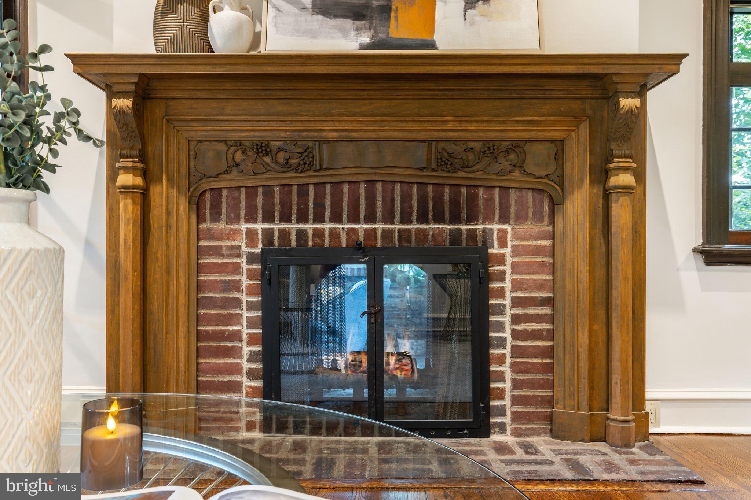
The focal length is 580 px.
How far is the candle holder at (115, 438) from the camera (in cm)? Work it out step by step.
Opposite edges: (111, 398), (111, 490)
True size ≈ 13.5 cm
Apparent size = 490 - 398 = 92 px
Distance from the camera = focal length × true size / apparent size = 580 × 13.5 / 92 = 85.1 cm
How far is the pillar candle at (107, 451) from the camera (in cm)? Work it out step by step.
Opposite edges: (112, 420), (112, 490)
True size ≈ 10.2 cm
Apparent size = 490 - 420 = 70 px
Distance from the camera = focal length × true size / apparent size = 580 × 10.2 / 70 = 84.5 cm
